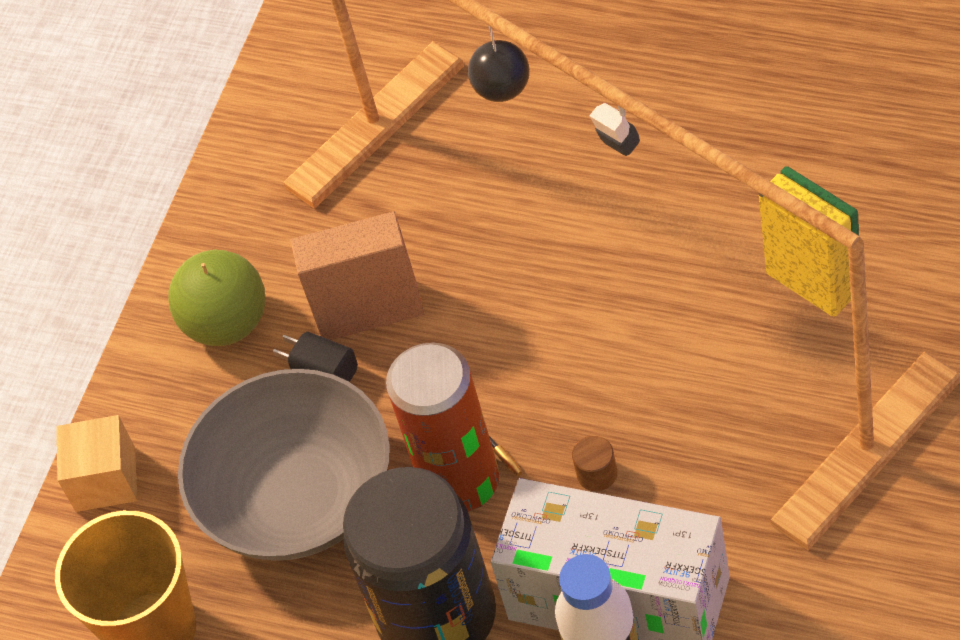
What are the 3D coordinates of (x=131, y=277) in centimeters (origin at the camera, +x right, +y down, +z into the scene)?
(-36.8, -4.5, 277.0)

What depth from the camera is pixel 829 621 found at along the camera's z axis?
1.643 m

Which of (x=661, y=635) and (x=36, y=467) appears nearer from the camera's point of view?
(x=661, y=635)

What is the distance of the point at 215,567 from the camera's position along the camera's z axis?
5.681ft

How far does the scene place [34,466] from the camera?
104.60 inches

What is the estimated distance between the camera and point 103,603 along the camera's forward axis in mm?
1699

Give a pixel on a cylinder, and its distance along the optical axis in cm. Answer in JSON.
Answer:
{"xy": [594, 463], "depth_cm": 170.0}

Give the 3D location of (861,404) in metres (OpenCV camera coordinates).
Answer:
(0.239, 0.053, 1.646)

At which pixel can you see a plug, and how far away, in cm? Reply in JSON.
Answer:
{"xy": [320, 356], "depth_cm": 177.8}

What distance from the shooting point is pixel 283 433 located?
1.770 metres

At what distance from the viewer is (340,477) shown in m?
1.750

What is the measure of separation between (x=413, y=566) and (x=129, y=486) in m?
0.276

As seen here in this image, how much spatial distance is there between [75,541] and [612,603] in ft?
1.159

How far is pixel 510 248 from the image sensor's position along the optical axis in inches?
72.32

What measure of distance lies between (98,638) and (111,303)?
3.676 feet

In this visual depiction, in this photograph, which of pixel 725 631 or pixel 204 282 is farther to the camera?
pixel 204 282

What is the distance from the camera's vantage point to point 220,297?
5.844 feet

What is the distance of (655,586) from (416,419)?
0.181m

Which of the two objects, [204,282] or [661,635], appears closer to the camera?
[661,635]
